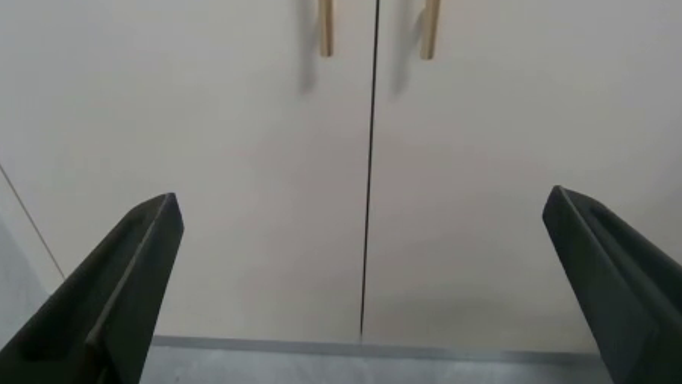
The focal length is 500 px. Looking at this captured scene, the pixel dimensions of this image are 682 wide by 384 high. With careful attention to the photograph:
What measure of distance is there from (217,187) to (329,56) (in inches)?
7.92

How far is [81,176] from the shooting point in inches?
20.66

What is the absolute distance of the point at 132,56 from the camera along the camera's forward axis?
0.439 meters

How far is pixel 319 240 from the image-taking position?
1.891 ft

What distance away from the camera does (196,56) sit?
17.20 inches

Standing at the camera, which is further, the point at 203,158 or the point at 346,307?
the point at 346,307

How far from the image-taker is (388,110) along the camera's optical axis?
0.465 metres

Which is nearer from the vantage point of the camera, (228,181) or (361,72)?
(361,72)

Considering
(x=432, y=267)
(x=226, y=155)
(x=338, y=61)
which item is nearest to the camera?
(x=338, y=61)

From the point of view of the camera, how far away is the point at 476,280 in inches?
24.13

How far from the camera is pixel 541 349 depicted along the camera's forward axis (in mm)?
705

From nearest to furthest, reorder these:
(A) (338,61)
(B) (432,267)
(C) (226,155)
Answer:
(A) (338,61) → (C) (226,155) → (B) (432,267)

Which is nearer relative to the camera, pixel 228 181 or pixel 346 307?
pixel 228 181

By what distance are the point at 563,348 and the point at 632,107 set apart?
0.394 meters

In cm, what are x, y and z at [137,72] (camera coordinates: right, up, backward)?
(-18.6, 10.9, -44.8)

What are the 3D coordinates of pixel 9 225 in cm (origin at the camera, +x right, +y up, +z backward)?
(-40.2, -4.0, -57.5)

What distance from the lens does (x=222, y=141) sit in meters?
0.493

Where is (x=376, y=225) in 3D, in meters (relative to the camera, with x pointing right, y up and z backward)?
(0.040, -0.039, -0.558)

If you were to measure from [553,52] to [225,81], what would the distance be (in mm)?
288

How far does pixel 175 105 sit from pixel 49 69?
0.381ft

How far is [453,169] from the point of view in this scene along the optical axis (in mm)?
506

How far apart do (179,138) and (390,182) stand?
0.220m

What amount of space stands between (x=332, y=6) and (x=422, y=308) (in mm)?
417
